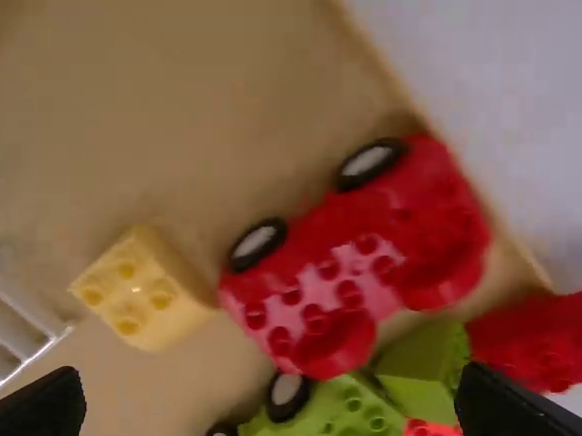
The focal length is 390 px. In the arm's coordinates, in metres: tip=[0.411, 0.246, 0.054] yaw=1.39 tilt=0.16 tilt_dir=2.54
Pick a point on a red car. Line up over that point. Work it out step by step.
Red car: pixel (398, 240)
Going straight down, the gripper lands at: (262, 302)
Offset right in the picture ≈ 0.046 m
Offset up in the picture ≈ 0.023 m
Picture right, in the arm's axes = (cos(yaw), sin(yaw)) = (cos(1.39), sin(1.39)) = (0.180, 0.984)
Picture up, in the arm's axes = (-sin(yaw), cos(yaw)) = (-0.984, 0.180)
Move = offset right * picture right + offset up * picture up = 0.046 * (0.180, 0.984) + 0.023 * (-0.984, 0.180) = (-0.014, 0.049) m
Target = tip + move = (0.411, 0.246) + (-0.014, 0.049) = (0.397, 0.295) m
Length of the move = sqrt((-0.014)^2 + 0.049^2) = 0.051 m
Lined up before the move (within 0.02 m)? 0.051 >= 0.02, so no
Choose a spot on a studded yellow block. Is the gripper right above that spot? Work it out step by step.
Studded yellow block: pixel (142, 288)
Going straight down, the gripper lands at: (262, 302)
Offset right in the picture ≈ -0.043 m
Offset up in the picture ≈ 0.003 m
Picture right, in the arm's axes = (cos(yaw), sin(yaw)) = (cos(1.39), sin(1.39)) = (0.180, 0.984)
Picture up, in the arm's axes = (-sin(yaw), cos(yaw)) = (-0.984, 0.180)
Move = offset right * picture right + offset up * picture up = -0.043 * (0.180, 0.984) + 0.003 * (-0.984, 0.180) = (-0.011, -0.042) m
Target = tip + move = (0.411, 0.246) + (-0.011, -0.042) = (0.400, 0.204) m
Length of the move = sqrt((-0.011)^2 + (-0.042)^2) = 0.043 m
Lined up (within 0.02 m)? 0.043 >= 0.02, so no
